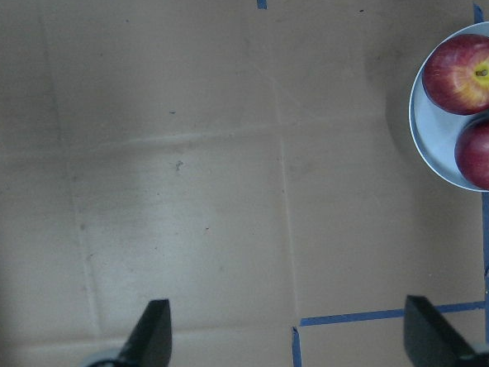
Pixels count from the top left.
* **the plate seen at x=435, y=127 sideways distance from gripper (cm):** 18.7 to the right
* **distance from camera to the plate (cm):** 43.3
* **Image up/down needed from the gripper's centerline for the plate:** up
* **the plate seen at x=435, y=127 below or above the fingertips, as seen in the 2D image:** above
